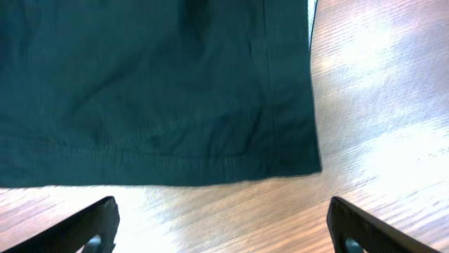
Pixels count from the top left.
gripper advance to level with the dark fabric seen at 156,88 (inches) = 5.3
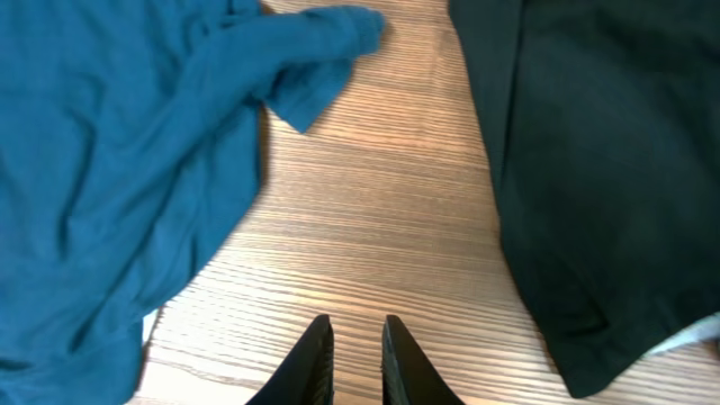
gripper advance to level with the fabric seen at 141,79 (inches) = 8.7
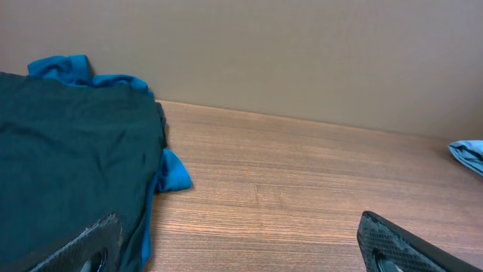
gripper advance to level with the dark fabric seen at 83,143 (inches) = 8.7
